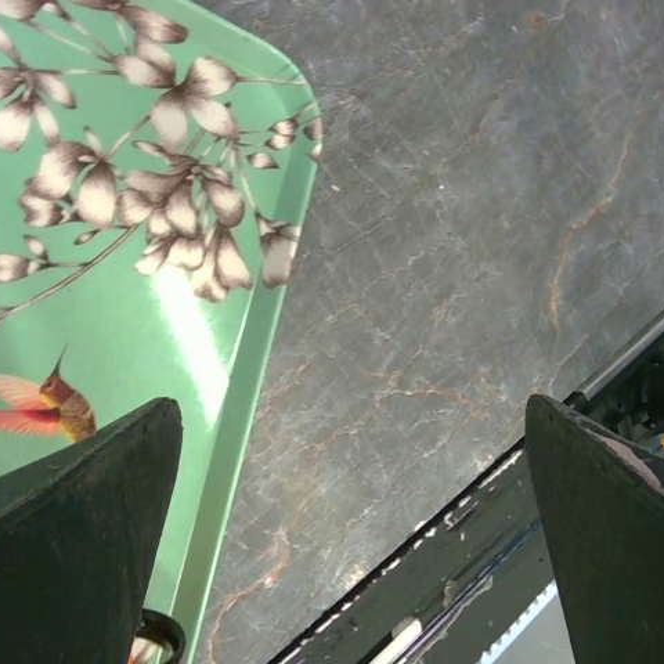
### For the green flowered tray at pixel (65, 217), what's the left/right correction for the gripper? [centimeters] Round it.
13 centimetres left.

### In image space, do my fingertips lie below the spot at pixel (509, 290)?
Yes.

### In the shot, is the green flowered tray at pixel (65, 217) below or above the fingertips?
Above.

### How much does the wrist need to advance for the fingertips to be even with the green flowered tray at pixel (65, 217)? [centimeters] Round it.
14 centimetres.

